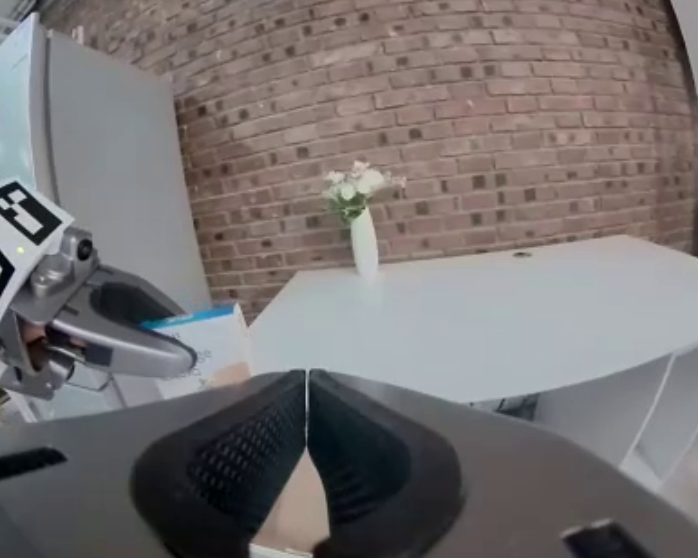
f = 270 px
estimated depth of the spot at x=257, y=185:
850 millimetres
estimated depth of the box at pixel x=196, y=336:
184 millimetres
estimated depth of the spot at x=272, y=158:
817 millimetres
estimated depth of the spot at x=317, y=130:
780 millimetres
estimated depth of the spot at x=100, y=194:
461 millimetres
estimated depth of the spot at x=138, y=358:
154 millimetres
